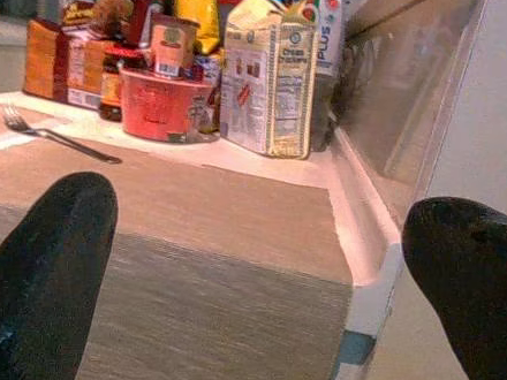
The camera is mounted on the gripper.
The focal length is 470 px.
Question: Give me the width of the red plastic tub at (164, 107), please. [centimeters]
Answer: 10.4

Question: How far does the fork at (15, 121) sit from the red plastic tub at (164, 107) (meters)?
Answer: 0.174

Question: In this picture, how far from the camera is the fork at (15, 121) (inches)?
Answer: 21.3

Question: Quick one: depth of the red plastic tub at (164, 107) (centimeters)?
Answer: 57.9

